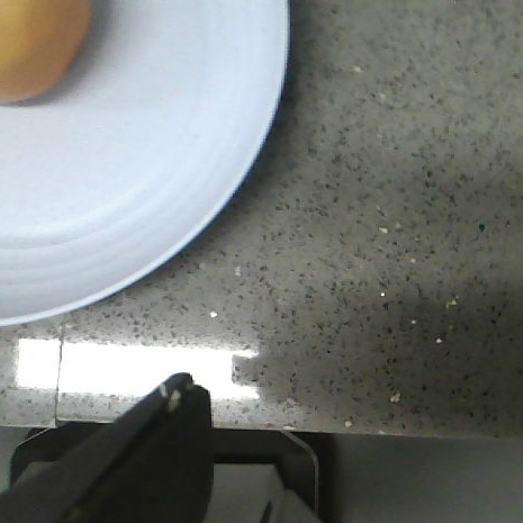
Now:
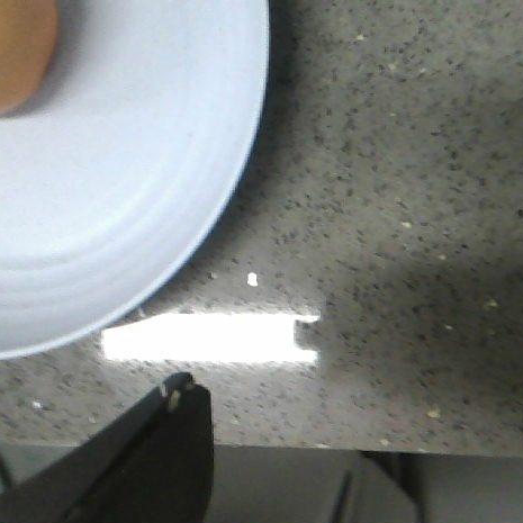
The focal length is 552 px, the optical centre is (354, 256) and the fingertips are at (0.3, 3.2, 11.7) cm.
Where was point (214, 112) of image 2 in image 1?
[222, 118]
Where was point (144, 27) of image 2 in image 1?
[164, 40]
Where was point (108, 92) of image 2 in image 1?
[122, 93]
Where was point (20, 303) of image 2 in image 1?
[2, 279]
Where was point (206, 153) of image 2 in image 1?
[210, 153]
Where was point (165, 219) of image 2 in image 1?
[163, 210]
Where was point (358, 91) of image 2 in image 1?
[351, 113]
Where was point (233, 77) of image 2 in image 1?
[244, 89]
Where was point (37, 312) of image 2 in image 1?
[21, 288]
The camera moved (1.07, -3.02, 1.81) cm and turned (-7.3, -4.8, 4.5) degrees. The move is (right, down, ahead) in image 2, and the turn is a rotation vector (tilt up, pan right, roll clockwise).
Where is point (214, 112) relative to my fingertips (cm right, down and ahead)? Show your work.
In image 1: (222, 118)
Lens distortion: small
Without the rotation = (222, 118) rotated by (7.3, 4.8, -4.5) degrees = (252, 53)
Shift in y = 53 − 112 = -59 px
Pixels from centre = 53 − 256 = -203 px
Depth = (focal length × move down − pixels from centre × move ahead) ÷ shift = (552 × (-3.02) − (-203) × 1.81) ÷ (-59) = (-1667.04 − (-367.43)) ÷ (-59) = -1299.61 ÷ (-59) = 22.0 cm
Right of the camera = (x − centre x) × depth ÷ focal length = (214 − 354) × 22.0 ÷ 552 = -5.6 cm
Down from the camera = (y − centre y) × depth ÷ focal length = (112 − 256) × 22.0 ÷ 552 = -5.7 cm
Offset = (right, down, depth) − fingertips = (-5.6, -5.7, 22.0) − (0.3, 3.2, 11.7) = (-5.9, -8.9, 10.3) cm
Is that point where the fingertips would close? no
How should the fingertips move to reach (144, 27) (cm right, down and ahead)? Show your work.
In image 1: (164, 40)
Lens distortion: small
Without the rotation = (164, 40) rotated by (7.3, 4.8, -4.5) degrees = (186, -24)
Shift in y = -24 − 27 = -51 px
Pixels from centre = -24 − 256 = -280 px
Depth = (focal length × move down − pixels from centre × move ahead) ÷ shift = (552 × (-3.02) − (-280) × 1.81) ÷ (-51) = (-1667.04 − (-506.8)) ÷ (-51) = -1160.24 ÷ (-51) = 22.7 cm
Right of the camera ≈ -8.5 cm
Down from the camera ≈ -9.3 cm
Offset = (right, down, depth) − fingertips = (-8.5, -9.3, 22.7) − (0.3, 3.2, 11.7) = (-8.8, -12.5, 11.0) cm
Is that point where the fingertips would close? no
